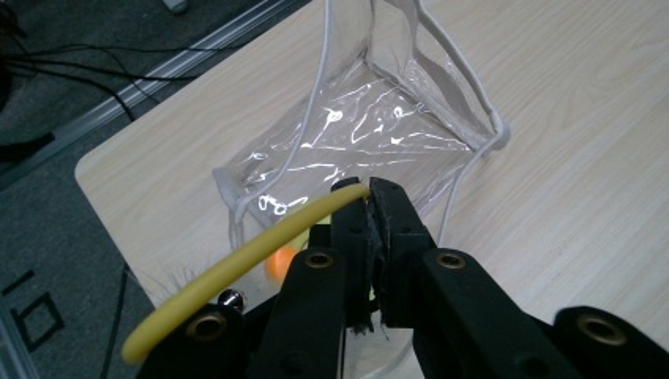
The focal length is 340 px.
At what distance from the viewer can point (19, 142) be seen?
1.118m

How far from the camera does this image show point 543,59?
44.5 centimetres

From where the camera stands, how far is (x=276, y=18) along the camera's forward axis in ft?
4.138

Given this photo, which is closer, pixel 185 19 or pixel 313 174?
pixel 313 174

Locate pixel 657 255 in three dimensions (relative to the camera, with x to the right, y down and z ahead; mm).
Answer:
(354, 72, 370)

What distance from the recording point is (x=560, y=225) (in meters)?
0.382

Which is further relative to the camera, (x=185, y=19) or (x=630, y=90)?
(x=185, y=19)

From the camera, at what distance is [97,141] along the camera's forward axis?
1.136 meters

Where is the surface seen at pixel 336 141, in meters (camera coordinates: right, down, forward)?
(0.005, -0.058, 0.421)

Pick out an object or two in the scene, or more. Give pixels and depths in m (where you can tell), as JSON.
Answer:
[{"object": "pouch", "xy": [379, 119], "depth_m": 0.425}, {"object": "cord", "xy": [237, 264]}]

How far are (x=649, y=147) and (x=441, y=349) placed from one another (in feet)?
1.648

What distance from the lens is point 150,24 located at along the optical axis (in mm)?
1270

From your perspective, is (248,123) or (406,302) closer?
(406,302)

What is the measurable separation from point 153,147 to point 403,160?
309mm

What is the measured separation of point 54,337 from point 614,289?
1278mm

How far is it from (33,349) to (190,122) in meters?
0.991

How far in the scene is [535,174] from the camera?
0.400 m

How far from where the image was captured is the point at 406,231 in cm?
8.4
